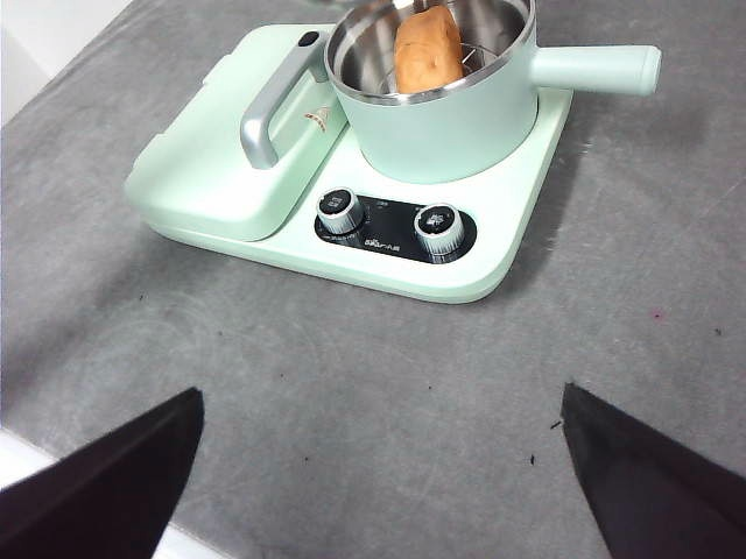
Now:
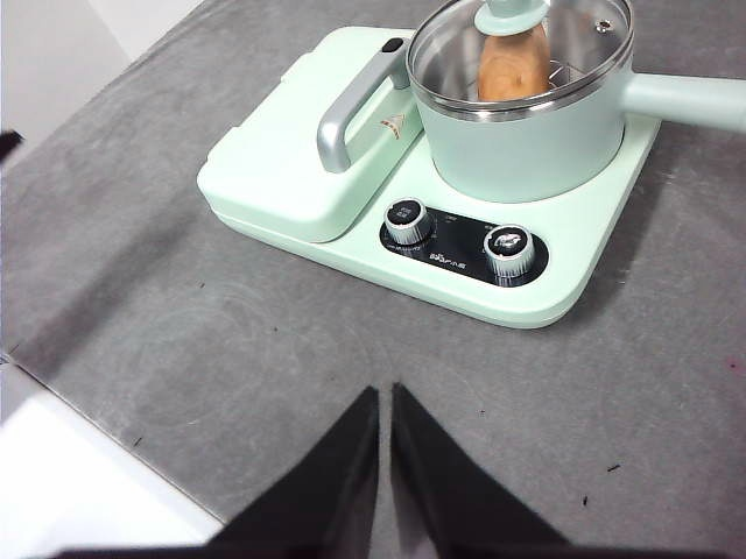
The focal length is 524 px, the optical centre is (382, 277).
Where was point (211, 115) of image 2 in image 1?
[137, 126]
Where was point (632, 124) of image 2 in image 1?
[545, 98]
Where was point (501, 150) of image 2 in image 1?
[422, 132]
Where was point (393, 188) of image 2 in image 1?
[324, 179]
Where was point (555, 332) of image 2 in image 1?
[491, 303]
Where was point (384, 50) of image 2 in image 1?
[300, 44]
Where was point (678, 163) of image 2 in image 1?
[593, 133]
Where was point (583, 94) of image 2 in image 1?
[492, 70]
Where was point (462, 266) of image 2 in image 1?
[396, 248]
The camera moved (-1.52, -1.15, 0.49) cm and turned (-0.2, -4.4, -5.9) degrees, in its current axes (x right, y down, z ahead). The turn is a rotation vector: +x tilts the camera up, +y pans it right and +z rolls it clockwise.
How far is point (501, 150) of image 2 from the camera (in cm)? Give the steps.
Match in image 1: (422, 132)
Lens distortion: small
With the camera's turn undone = (422, 132) rotated by (0.2, 4.4, 5.9) degrees = (478, 136)
Shift in x = 478 − 501 = -23 px
Pixels from centre = 478 − 382 = 96 px
Depth = (focal length × move right − pixels from centre × move ahead) ÷ shift = (524 × (-1.52) − 96 × 0.49) ÷ (-23) = (-796.48 − 47.04) ÷ (-23) = -843.52 ÷ (-23) = 36.7 cm
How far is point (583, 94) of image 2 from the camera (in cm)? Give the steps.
Match in image 1: (492, 70)
Lens distortion: small
With the camera's turn undone = (492, 70) rotated by (0.2, 4.4, 5.9) degrees = (556, 78)
Shift in x = 556 − 583 = -27 px
Pixels from centre = 556 − 382 = 174 px
Depth = (focal length × move right − pixels from centre × move ahead) ÷ shift = (524 × (-1.52) − 174 × 0.49) ÷ (-27) = (-796.48 − 85.26) ÷ (-27) = -881.74 ÷ (-27) = 32.7 cm
